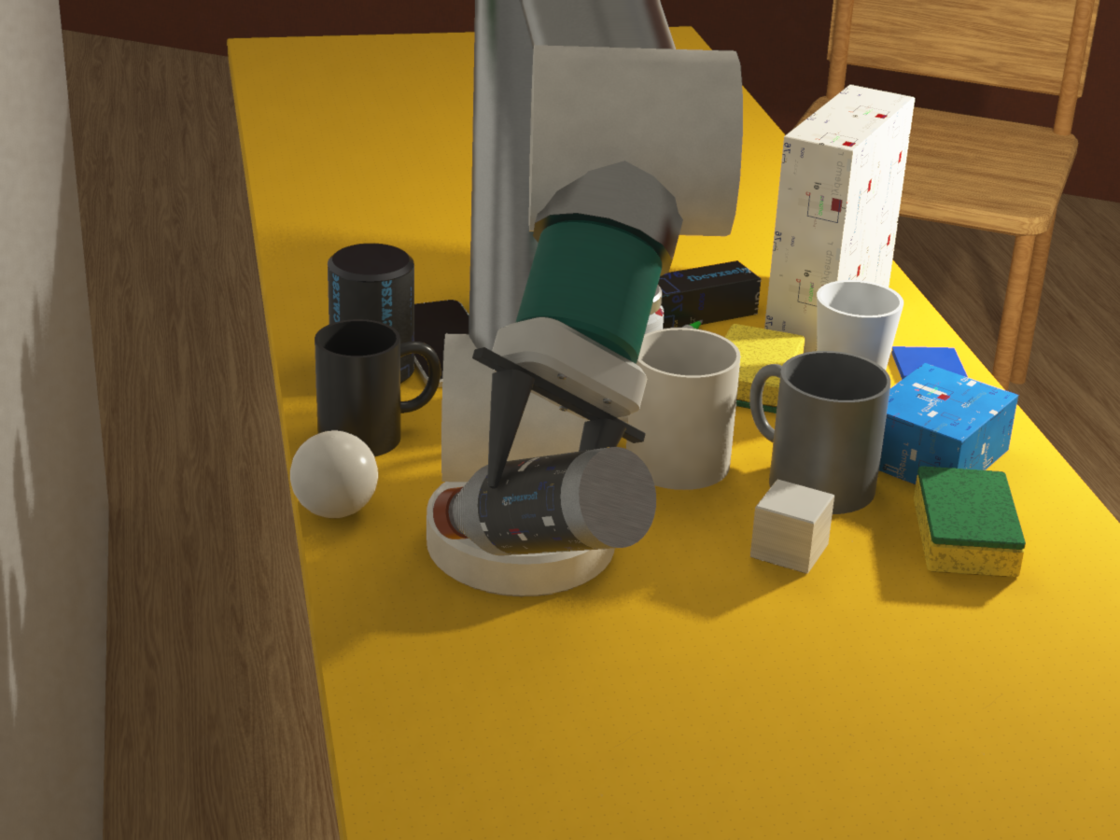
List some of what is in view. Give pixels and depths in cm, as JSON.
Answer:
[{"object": "box", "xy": [836, 203], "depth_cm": 159.5}, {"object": "block", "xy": [791, 525], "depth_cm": 135.1}]

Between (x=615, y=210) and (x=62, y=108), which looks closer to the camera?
(x=615, y=210)

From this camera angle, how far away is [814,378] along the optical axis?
4.828 feet

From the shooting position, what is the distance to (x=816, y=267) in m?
1.631

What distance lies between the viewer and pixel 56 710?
164.1 cm

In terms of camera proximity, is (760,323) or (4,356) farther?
(760,323)

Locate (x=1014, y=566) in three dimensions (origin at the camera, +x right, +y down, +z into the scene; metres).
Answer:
(0.339, 0.109, 1.364)

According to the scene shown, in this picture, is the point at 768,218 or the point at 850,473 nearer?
the point at 850,473

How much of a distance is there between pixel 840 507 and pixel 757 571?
0.112 m

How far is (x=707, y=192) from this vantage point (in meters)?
1.034

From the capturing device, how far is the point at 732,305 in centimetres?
173.0

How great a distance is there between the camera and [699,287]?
5.592 feet

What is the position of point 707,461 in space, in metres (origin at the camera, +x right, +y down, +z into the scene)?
(0.117, 0.033, 1.456)

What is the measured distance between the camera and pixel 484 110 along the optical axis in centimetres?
124.7

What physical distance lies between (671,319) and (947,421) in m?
0.330

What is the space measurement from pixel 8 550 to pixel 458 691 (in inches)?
14.43

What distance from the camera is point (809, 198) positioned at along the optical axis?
5.267ft

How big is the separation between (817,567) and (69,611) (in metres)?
0.855
